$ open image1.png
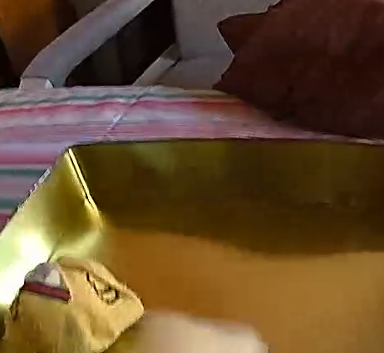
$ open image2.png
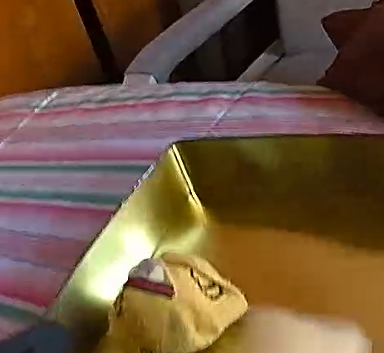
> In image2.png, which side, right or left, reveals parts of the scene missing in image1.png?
left
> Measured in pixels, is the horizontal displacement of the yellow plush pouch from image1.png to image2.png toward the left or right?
right
